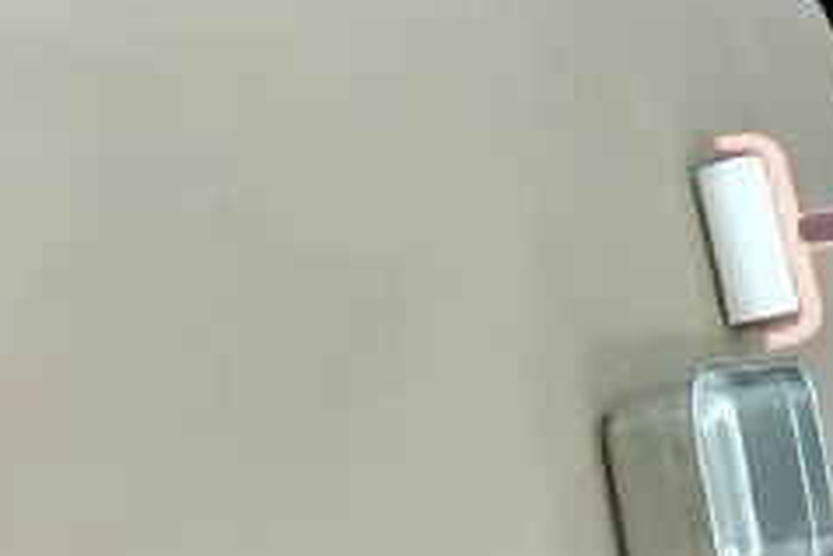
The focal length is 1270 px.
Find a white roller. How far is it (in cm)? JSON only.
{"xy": [729, 190], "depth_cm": 76.6}
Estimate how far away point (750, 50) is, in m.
0.950
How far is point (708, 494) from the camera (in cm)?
56.9
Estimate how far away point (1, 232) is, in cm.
34.2
